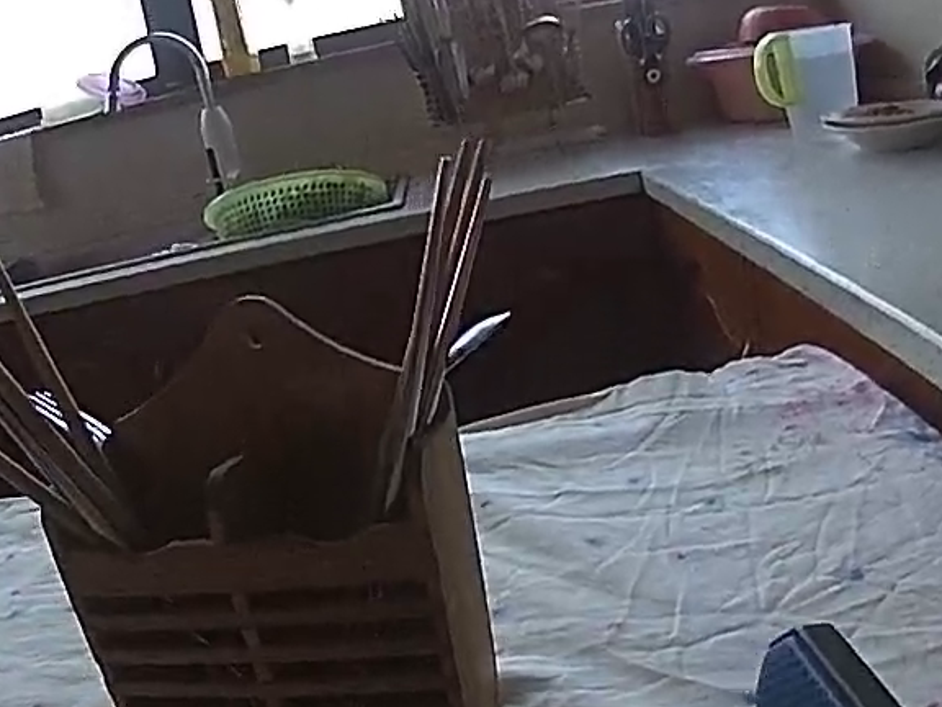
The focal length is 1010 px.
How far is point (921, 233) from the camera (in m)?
0.673
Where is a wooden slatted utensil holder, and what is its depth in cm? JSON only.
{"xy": [260, 661], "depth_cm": 33.6}
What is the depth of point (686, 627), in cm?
39.2
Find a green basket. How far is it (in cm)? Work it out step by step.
Pixel: (296, 197)
Edge pixels: (205, 221), (383, 179)
Size in the image = sqrt((383 - 205)^2 + (221 - 179)^2) = 183 px
True size: about 27.2 cm
Depth = focal length * true size / size in the image = 1010 * 27.2 / 183 = 150.1 cm
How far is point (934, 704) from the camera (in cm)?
29.7
